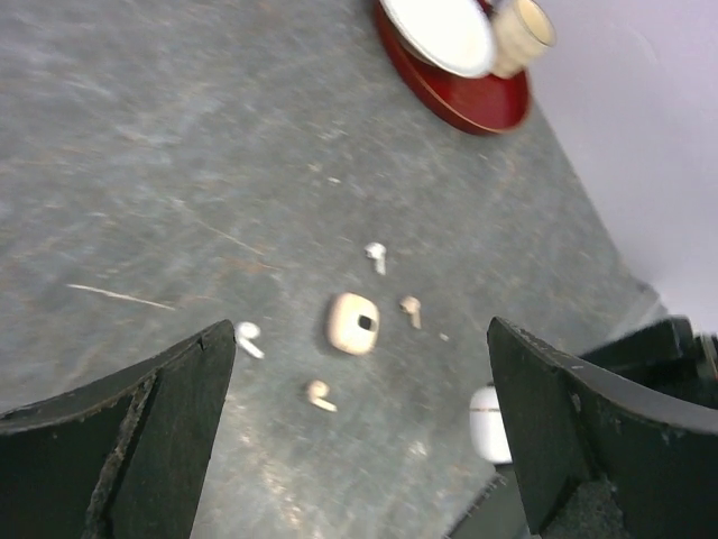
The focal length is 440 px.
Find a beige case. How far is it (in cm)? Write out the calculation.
Location: (352, 325)
Opposite edges: (345, 350), (362, 298)
Size in the image = sqrt((362 - 345)^2 + (350 - 298)^2) = 55 px
True size: about 5.0 cm
Distance from the camera = focal length * true size / size in the image = 440 * 5.0 / 55 = 40.0 cm
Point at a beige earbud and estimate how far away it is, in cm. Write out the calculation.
Location: (318, 390)
Opposite edges: (313, 380), (324, 409)
Size in the image = sqrt((324 - 313)^2 + (409 - 380)^2) = 31 px
True size: about 2.7 cm
Distance from the camera = focal length * true size / size in the image = 440 * 2.7 / 31 = 38.3 cm
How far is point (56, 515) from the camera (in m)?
0.07
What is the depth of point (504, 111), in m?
0.69
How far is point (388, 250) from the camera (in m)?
0.47
